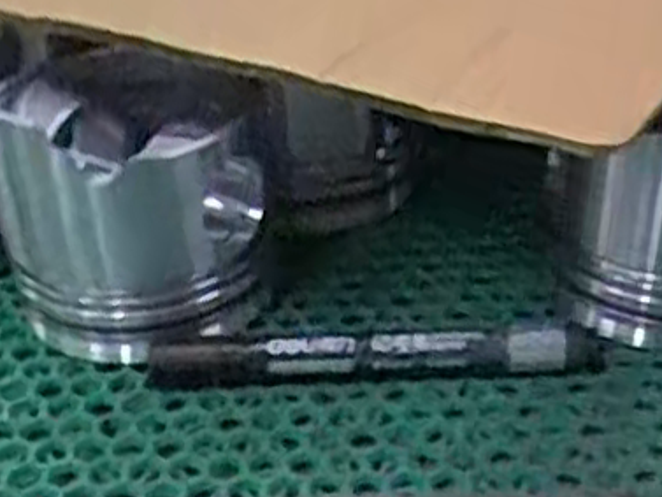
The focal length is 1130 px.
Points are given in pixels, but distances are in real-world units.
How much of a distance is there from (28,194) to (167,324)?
6.3 cm

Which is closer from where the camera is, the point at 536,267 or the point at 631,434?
the point at 631,434

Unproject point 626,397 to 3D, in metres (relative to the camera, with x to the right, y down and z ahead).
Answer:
(0.095, 0.048, 0.359)

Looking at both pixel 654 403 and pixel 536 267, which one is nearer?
pixel 654 403

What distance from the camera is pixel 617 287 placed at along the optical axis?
0.369 meters

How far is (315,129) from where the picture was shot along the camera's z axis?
426 mm

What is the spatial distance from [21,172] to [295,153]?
10.5 cm

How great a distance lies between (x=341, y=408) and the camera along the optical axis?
1.166ft

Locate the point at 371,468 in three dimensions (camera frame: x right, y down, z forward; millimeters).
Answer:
(12, 66, 337)

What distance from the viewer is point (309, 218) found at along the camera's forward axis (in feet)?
1.408

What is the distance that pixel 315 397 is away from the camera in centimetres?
36.0

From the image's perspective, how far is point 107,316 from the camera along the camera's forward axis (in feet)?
1.246

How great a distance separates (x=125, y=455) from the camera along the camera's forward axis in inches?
13.56

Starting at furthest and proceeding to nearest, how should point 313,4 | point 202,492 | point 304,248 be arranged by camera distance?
point 313,4, point 304,248, point 202,492

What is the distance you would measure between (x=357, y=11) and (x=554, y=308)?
24.0cm

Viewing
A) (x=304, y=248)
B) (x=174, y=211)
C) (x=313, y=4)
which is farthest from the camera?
(x=313, y=4)

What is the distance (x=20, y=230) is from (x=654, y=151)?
0.198 metres

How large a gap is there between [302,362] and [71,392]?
76 millimetres

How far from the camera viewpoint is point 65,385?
1.223 ft

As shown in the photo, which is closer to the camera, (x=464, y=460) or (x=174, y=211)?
(x=464, y=460)

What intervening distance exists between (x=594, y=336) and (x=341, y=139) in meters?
0.123

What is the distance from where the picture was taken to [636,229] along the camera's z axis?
1.142ft

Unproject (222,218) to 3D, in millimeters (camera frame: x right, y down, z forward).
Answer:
(-36, -10, 378)
